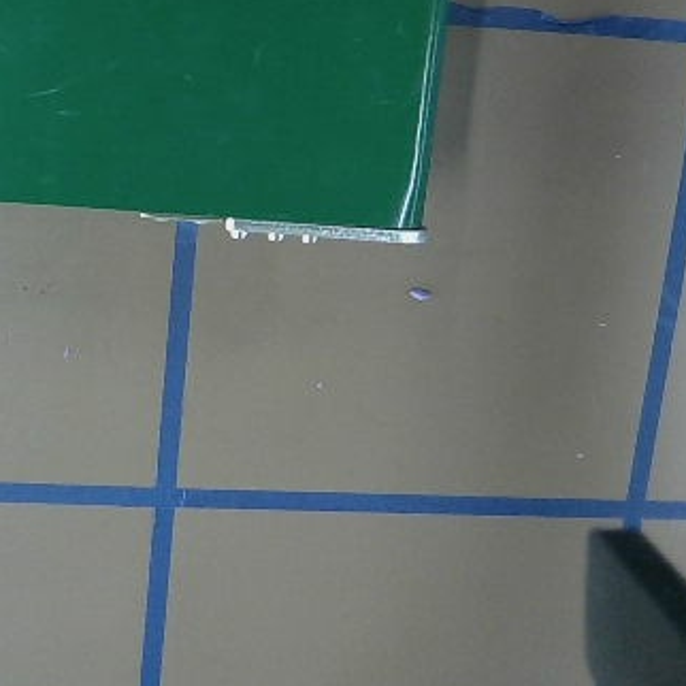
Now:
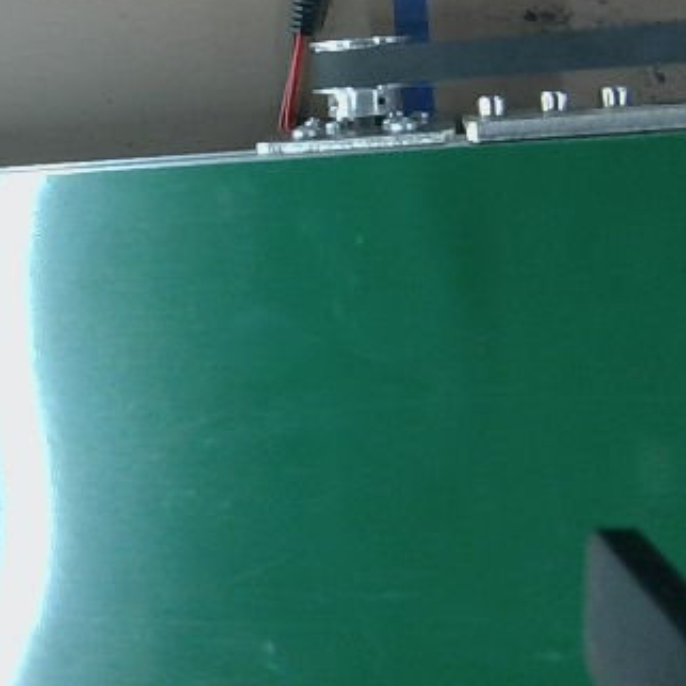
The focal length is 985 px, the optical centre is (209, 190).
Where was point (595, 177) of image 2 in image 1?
out of view
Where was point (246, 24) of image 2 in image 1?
out of view
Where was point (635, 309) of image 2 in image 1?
out of view
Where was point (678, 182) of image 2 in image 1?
out of view
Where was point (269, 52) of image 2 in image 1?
out of view
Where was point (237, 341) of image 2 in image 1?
out of view
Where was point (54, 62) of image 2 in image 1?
out of view
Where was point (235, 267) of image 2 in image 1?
out of view
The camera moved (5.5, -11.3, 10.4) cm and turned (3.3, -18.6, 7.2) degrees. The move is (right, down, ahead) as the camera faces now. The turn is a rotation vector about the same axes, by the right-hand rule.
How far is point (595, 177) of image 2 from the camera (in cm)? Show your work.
Same point in image 1: out of view, so can't triangulate
Depth ≈ 22.9 cm
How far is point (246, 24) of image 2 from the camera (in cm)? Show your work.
Same point in image 1: out of view, so can't triangulate
Depth ≈ 31.1 cm
